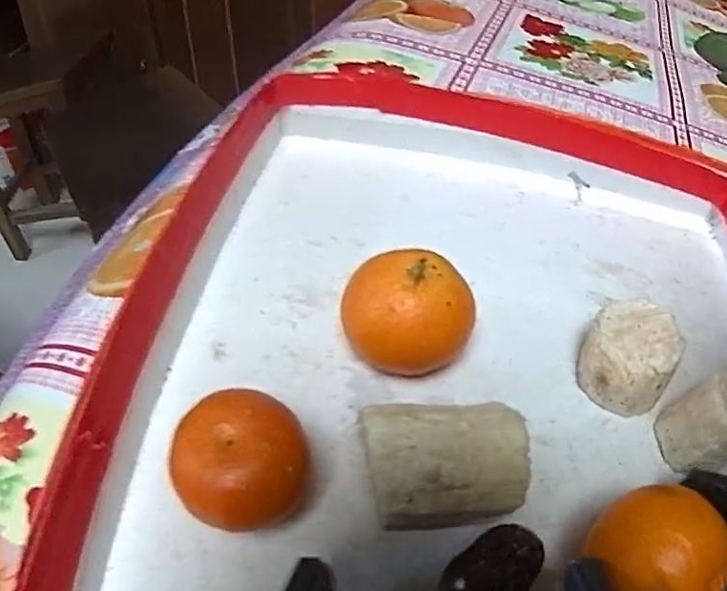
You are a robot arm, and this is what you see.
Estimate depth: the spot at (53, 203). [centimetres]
Around 133.8cm.
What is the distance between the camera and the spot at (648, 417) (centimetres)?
15.7cm, roughly.
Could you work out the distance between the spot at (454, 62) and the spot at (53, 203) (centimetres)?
Just about 132.9cm.
